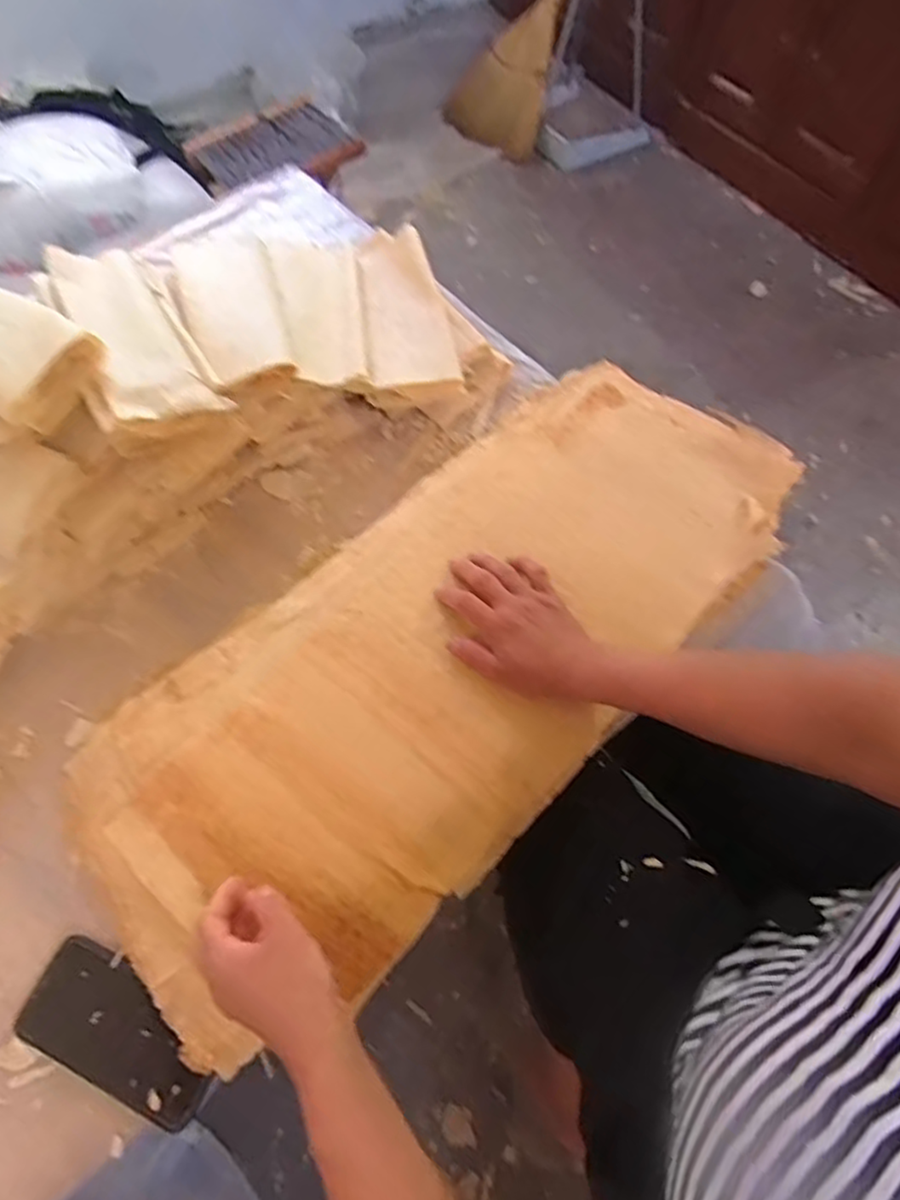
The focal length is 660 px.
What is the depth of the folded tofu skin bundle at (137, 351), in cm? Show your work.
Edges: (48, 248), (182, 435)
Physical span across the line of sight ≈ 24.2 cm
Span in pixels = √((182 - 48)² + (435 - 248)²) = 230 px
Distance = focal length × physical span / span in pixels = 660 × 24.2 / 230 = 69.4 cm
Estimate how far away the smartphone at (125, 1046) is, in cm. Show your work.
Edges: (39, 978), (210, 1086)
Physical span across the line of sight ≈ 15.9 cm
Span in pixels = √((210 - 39)² + (1086 - 978)²) = 202 px
Distance = focal length × physical span / span in pixels = 660 × 15.9 / 202 = 52.0 cm
